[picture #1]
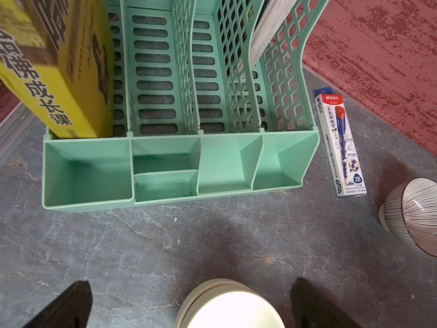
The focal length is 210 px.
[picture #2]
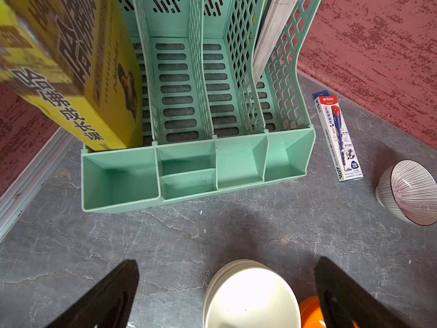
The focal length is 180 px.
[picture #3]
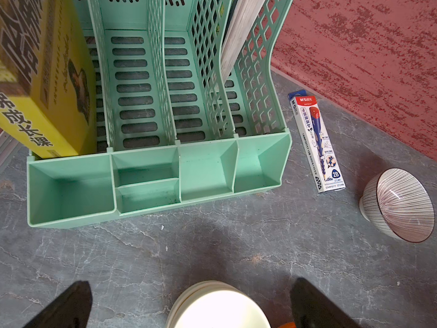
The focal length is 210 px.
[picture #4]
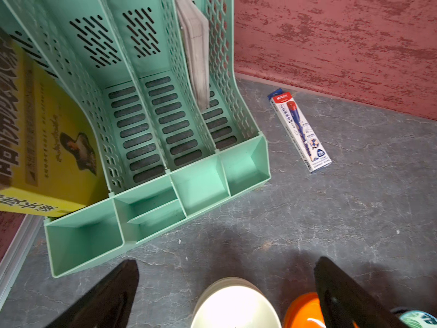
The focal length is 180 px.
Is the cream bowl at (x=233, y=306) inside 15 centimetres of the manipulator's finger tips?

no

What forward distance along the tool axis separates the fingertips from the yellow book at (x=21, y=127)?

11.5 centimetres

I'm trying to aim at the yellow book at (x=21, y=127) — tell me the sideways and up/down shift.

20.2 centimetres to the left / 3.4 centimetres up

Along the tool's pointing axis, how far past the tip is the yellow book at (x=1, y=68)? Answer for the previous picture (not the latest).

6.4 centimetres

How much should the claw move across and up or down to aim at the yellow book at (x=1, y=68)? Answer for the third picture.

10.4 centimetres to the left / 8.4 centimetres up

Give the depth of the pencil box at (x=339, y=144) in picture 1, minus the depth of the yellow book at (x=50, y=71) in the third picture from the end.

26.1 centimetres

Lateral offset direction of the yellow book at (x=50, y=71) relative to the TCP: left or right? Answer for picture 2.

left

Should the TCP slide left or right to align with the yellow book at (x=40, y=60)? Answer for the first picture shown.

left

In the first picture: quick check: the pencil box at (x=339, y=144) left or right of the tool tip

right

